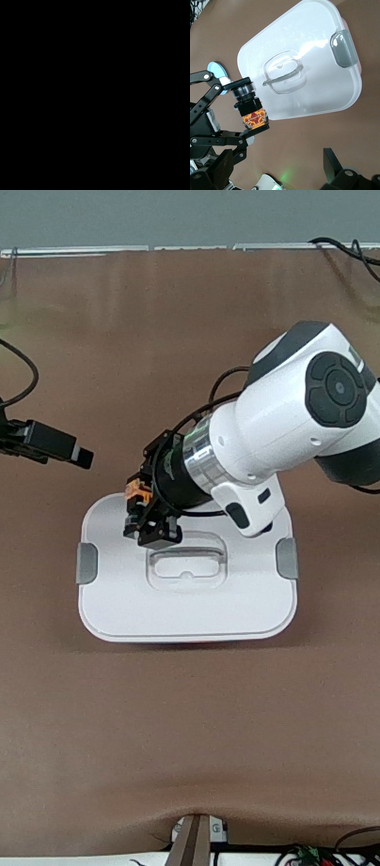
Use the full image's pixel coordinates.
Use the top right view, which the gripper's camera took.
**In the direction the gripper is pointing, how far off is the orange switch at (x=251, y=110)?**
Approx. 0.059 metres.

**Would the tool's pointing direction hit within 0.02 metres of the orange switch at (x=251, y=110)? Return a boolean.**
false

